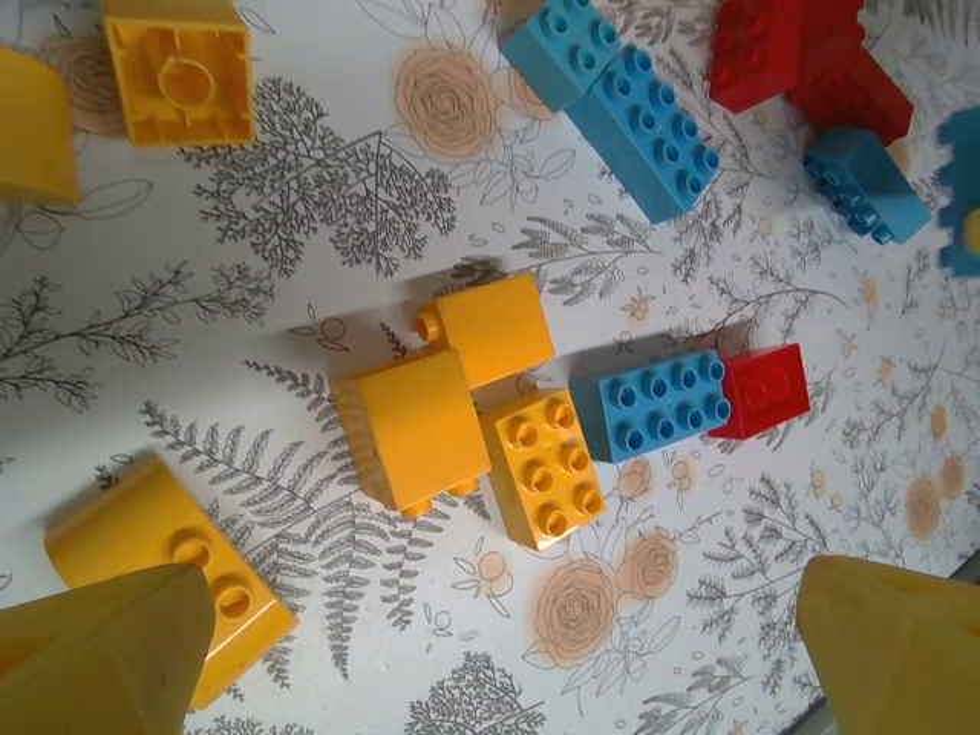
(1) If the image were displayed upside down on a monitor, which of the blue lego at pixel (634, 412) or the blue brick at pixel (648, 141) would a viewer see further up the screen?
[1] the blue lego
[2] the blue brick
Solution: [1] the blue lego
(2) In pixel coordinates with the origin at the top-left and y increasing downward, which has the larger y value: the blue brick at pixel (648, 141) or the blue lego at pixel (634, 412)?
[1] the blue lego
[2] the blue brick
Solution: [1] the blue lego
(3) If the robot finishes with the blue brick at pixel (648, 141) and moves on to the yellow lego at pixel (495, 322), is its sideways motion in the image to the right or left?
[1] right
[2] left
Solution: [2] left
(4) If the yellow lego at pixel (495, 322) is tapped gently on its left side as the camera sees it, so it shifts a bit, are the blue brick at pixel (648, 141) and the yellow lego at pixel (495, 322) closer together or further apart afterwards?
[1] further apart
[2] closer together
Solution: [2] closer together
